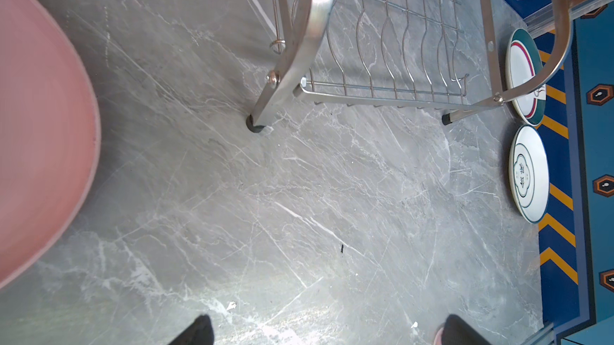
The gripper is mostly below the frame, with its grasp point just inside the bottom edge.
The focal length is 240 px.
If the end effector should aim straight at the pink plate near (x=50, y=126), what in-plane move is needed? Report lengths in m. Just the number. Positive means left and down. -> [+0.177, -0.056]
How far ahead, along the approach direction, is the pink plate near (x=50, y=126) from the gripper fingers? Report lengths in m. Just the number. -> 0.095
